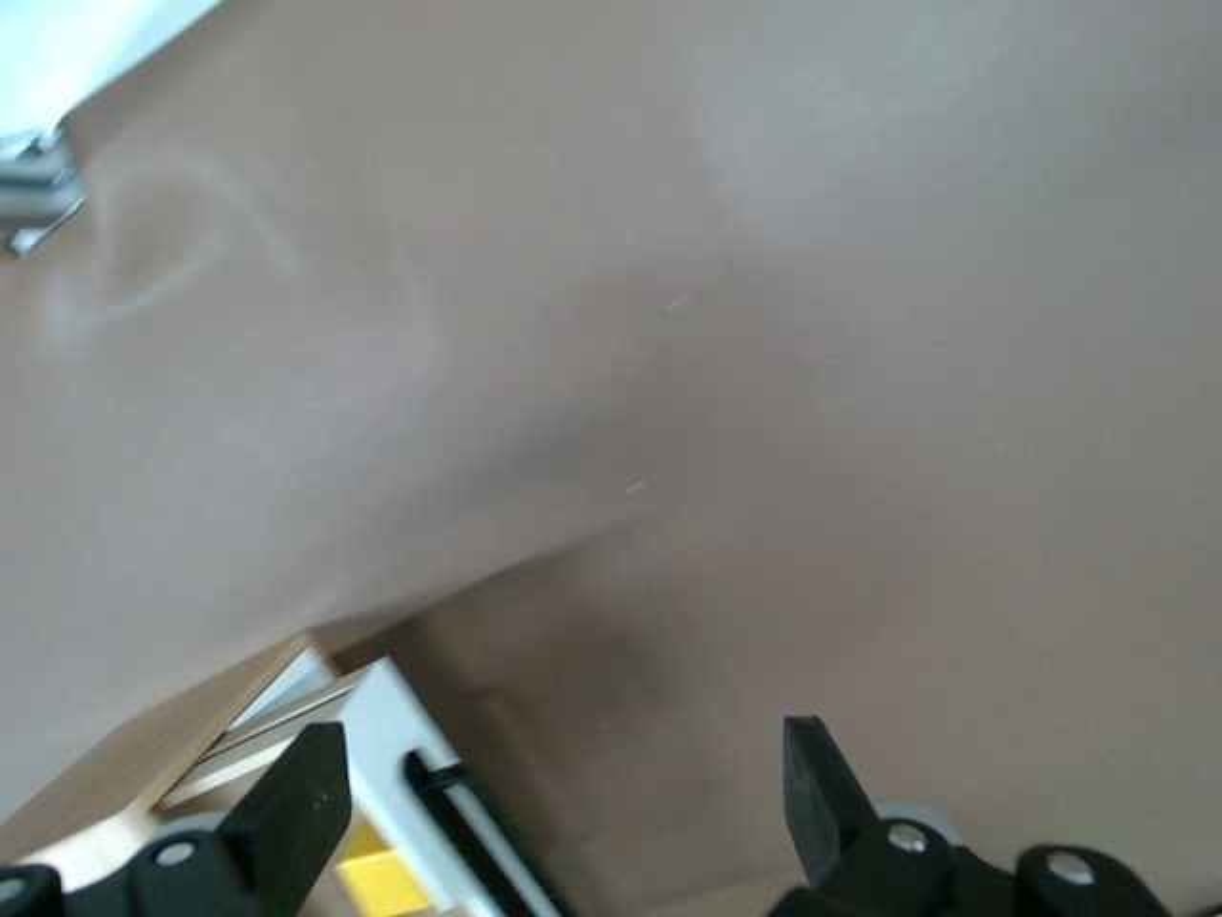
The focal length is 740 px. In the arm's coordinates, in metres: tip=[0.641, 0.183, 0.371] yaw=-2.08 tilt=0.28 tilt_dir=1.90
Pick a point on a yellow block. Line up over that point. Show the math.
Yellow block: at (375, 877)
Spot straight below the gripper: (694, 376)
Error right in the image ≈ -0.187 m
Error up in the image ≈ -0.295 m
Image right, in the arm's axes = (cos(yaw), sin(yaw)) = (cos(-2.08), sin(-2.08)) = (-0.487, -0.873)
Image up, in the arm's axes = (-sin(yaw), cos(yaw)) = (0.873, -0.487)
Move = error right × image right + error up × image up = -0.187 × (-0.487, -0.873) + (-0.295) × (0.873, -0.487) = (-0.166, 0.307) m
New position = tip + move = (0.641, 0.183) + (-0.166, 0.307) = (0.475, 0.490) m
Length of the move = √((-0.166)² + 0.307²) = 0.349 m
Lined up already (within 0.02 m)? 0.349 ≥ 0.02, so no
